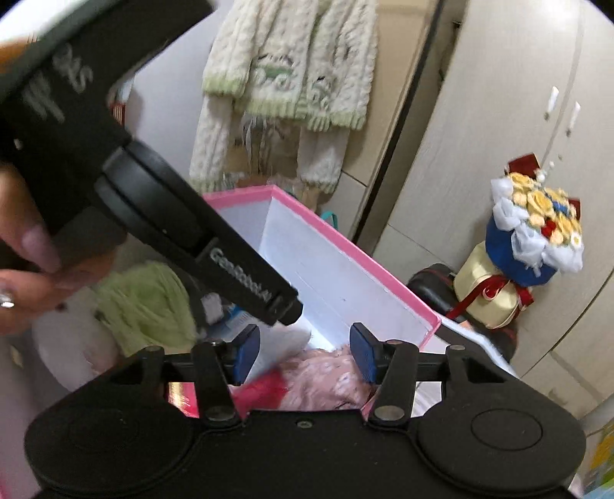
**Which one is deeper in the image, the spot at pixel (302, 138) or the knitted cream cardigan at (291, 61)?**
The spot at pixel (302, 138)

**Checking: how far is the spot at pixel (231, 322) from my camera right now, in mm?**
About 226 millimetres

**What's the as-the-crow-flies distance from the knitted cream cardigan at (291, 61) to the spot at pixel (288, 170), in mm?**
About 555 millimetres

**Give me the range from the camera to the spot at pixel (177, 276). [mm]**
About 186 millimetres

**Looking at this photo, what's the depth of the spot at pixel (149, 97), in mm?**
About 1008 millimetres

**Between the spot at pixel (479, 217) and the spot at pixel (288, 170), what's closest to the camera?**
The spot at pixel (479, 217)

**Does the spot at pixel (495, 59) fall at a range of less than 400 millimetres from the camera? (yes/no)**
No

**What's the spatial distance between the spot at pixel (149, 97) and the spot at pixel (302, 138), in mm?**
About 741 millimetres

